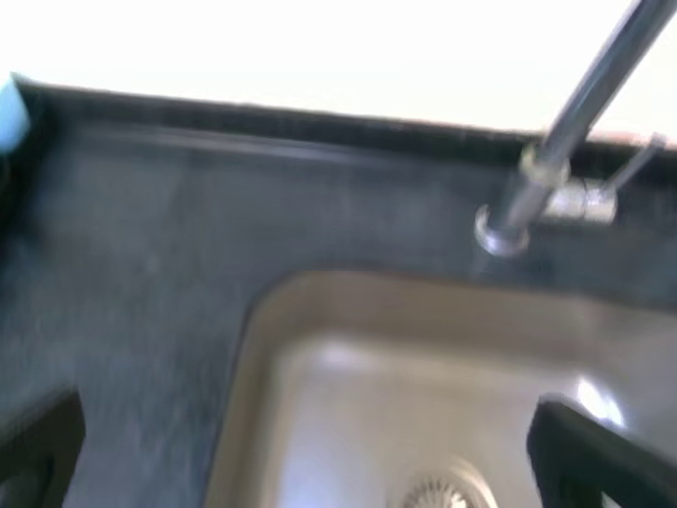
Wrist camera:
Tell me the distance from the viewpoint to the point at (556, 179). Roughly 355 millimeters from the viewpoint.
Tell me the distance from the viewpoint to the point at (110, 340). Roughly 364 millimeters from the viewpoint.
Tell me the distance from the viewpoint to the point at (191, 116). Roughly 451 millimeters from the viewpoint.
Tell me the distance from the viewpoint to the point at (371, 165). Roughly 467 millimeters from the viewpoint.
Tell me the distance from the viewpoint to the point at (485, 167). Roughly 468 millimeters from the viewpoint.
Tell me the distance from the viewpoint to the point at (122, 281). Roughly 390 millimeters from the viewpoint.
